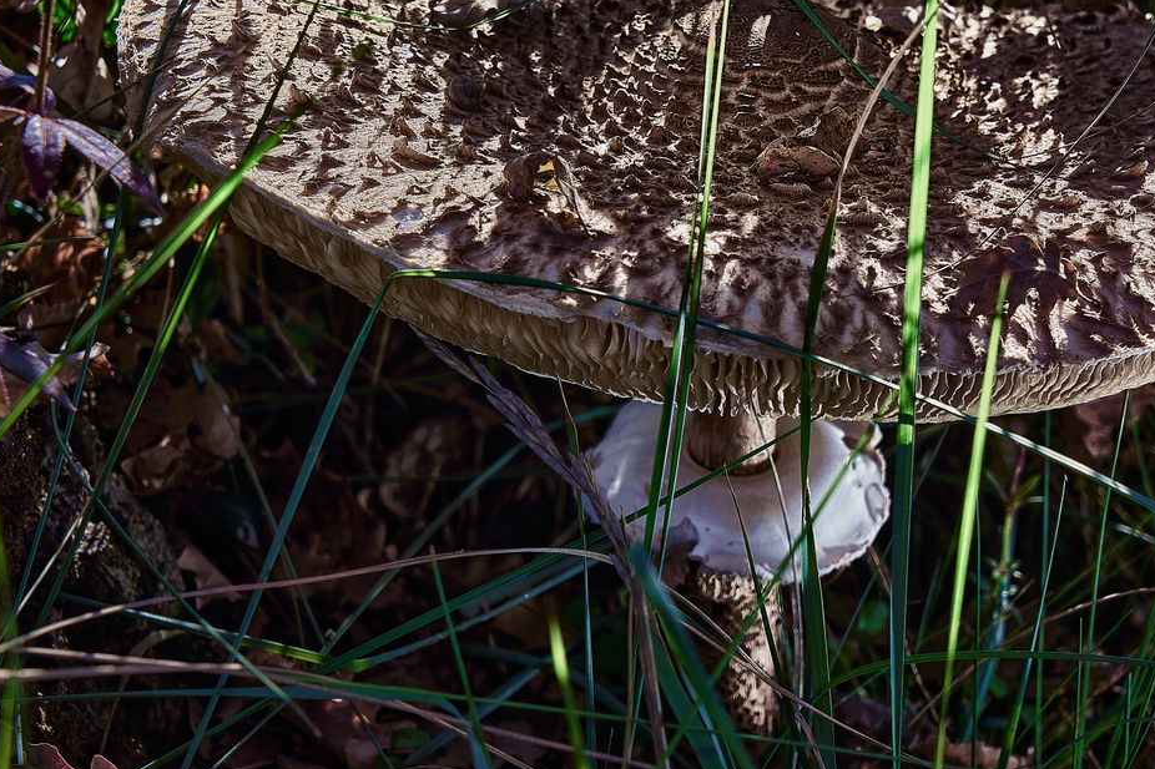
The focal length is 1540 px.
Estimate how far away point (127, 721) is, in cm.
30.6
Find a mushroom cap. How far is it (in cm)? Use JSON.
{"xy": [596, 160], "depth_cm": 26.1}
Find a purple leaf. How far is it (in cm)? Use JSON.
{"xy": [87, 150], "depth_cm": 21.5}
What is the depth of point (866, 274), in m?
0.23
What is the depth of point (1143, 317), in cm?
23.1
